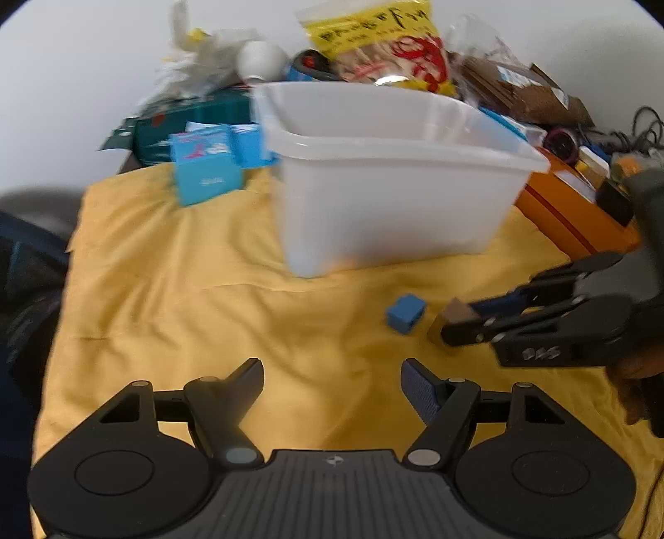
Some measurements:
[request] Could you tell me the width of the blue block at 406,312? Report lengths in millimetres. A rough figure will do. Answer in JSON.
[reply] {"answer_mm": 25}
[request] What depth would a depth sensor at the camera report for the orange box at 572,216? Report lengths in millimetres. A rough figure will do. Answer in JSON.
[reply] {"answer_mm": 333}
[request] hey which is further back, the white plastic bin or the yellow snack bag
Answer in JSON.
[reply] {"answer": "yellow snack bag"}
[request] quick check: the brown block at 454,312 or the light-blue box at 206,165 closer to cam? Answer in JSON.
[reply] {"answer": "brown block"}
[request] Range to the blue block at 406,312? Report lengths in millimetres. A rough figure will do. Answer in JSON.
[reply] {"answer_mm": 245}
